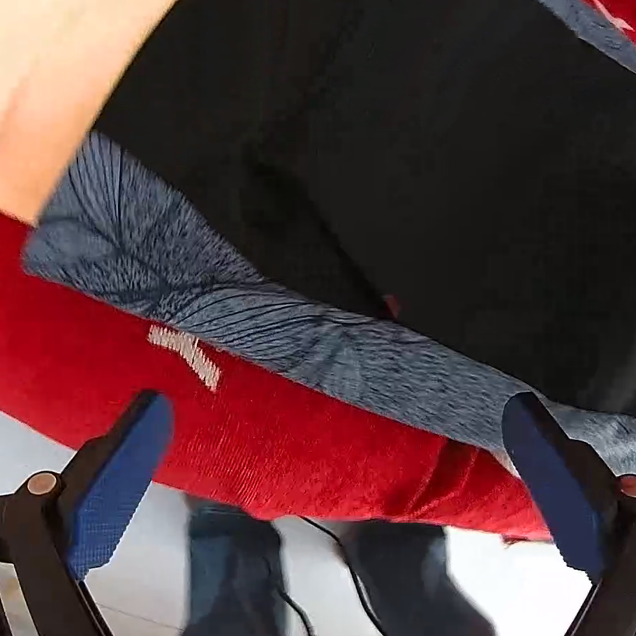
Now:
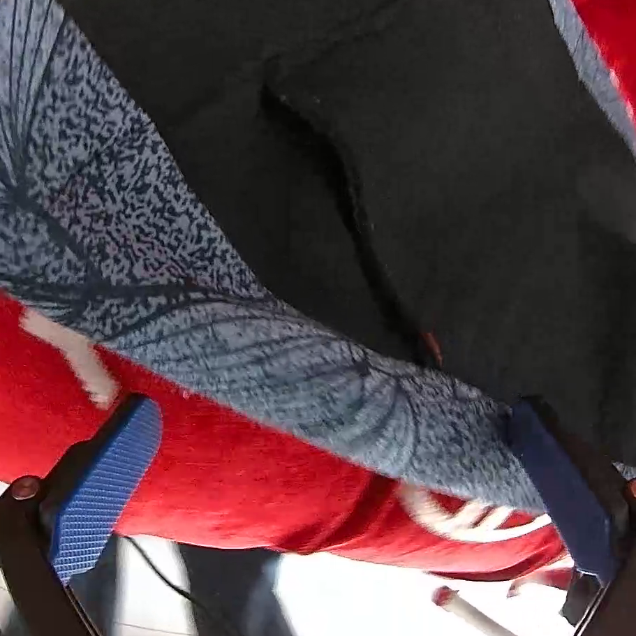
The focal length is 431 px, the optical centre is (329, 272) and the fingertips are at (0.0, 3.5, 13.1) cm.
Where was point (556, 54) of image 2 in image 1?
[539, 26]
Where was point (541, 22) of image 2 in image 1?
[512, 5]
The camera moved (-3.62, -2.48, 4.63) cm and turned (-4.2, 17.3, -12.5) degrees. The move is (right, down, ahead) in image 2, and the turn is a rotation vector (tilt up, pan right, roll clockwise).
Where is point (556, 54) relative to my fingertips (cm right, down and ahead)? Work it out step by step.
Same point in image 1: (539, 26)
Lens distortion: too large to triangulate
Depth by eye: about 21.3 cm
Right of the camera: about 14.0 cm
Down from the camera: about -13.4 cm
Offset = (right, down, depth) - fingertips = (14.0, -13.4, 21.3) - (0.0, 3.5, 13.1) = (14.0, -16.9, 8.2) cm
Is that point where the fingertips would close? no
